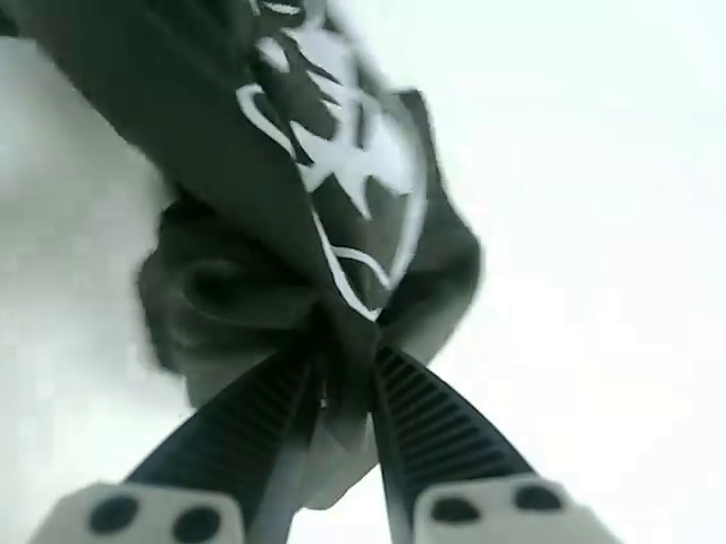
The spot at pixel [86, 128] is how far from the camera in inches? No need to be exact.
8 inches.
How long would a straight line from the spot at pixel [511, 515] to the spot at pixel [86, 128] be in inches? No need to be exact.
8 inches.
Does the spot at pixel [526, 125] or the spot at pixel [511, 515] sit farther from the camera?
The spot at pixel [526, 125].
Pick the farther one: the spot at pixel [547, 236] or the spot at pixel [115, 451].
The spot at pixel [547, 236].
Estimate depth: the spot at pixel [547, 47]. Give it in inches. No need to be exact.
9 inches.
